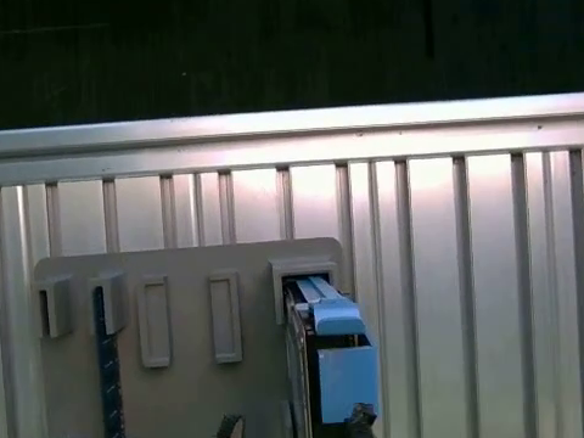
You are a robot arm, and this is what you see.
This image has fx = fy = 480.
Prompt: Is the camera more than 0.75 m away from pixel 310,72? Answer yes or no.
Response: Yes

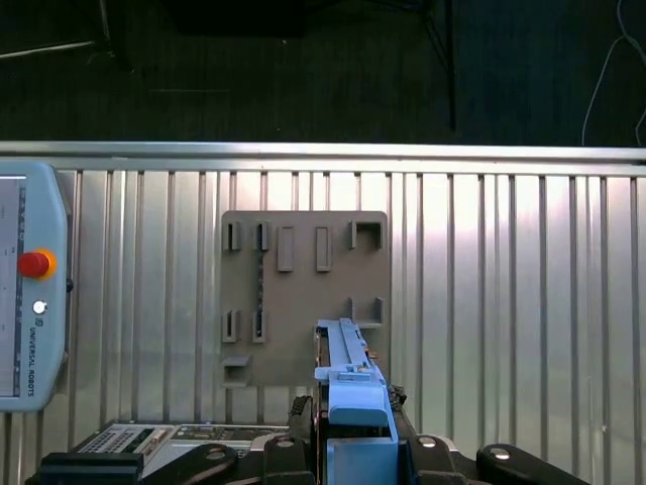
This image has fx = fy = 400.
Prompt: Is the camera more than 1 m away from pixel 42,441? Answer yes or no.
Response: No

